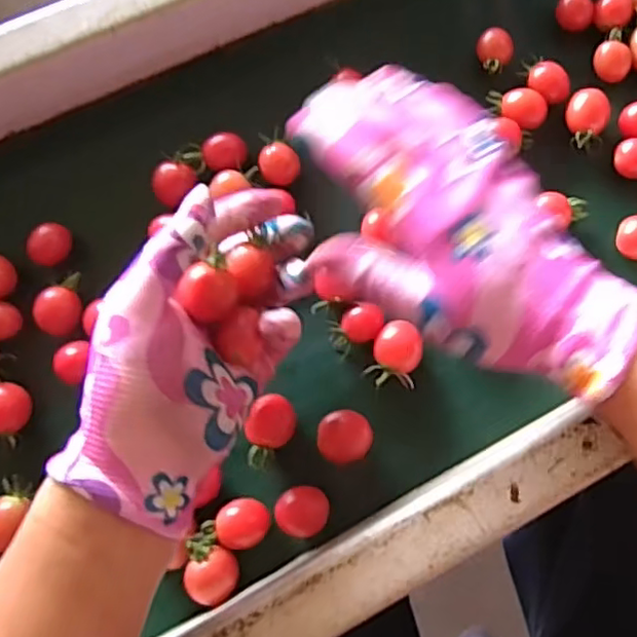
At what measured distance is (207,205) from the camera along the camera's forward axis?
0.29 meters

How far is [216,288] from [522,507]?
17.9cm

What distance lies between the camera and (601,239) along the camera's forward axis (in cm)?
37.6

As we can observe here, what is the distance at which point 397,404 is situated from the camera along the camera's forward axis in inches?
14.85

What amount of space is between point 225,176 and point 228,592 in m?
0.23

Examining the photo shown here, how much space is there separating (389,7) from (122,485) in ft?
1.66

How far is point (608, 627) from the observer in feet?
1.45

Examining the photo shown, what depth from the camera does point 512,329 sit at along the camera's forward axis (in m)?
0.27

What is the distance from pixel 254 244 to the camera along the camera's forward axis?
1.074 feet

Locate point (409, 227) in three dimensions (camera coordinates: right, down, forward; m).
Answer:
(0.040, -0.039, 0.266)

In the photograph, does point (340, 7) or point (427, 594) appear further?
point (427, 594)

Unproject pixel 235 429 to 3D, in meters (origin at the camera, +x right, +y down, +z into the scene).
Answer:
(-0.035, 0.049, 0.305)

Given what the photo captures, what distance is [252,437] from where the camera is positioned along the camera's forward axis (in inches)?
14.08

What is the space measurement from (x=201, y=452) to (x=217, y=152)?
0.612 feet

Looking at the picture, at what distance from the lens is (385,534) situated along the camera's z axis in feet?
1.02

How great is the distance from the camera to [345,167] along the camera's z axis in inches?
10.75

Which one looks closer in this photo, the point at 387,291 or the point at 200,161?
the point at 387,291

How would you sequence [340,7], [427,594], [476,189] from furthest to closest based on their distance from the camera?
[427,594]
[340,7]
[476,189]

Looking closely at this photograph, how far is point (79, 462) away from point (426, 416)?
7.30 inches

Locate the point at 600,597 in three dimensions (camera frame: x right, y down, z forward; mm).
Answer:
(200, 194, 444)

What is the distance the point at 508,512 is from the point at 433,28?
0.47 m

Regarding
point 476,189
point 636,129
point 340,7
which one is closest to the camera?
point 476,189

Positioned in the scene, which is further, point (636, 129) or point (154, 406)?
point (636, 129)
